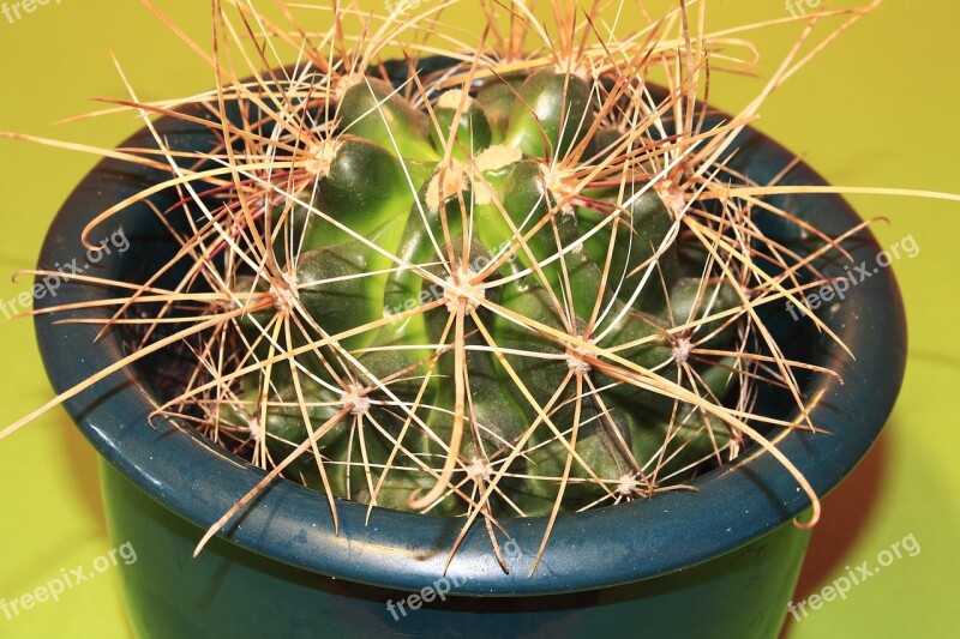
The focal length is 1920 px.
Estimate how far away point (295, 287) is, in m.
0.273
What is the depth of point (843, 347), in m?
0.284
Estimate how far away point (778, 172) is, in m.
0.332
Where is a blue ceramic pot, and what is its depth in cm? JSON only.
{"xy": [408, 552], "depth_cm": 25.1}
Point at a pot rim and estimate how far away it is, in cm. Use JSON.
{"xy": [431, 538], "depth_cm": 25.2}
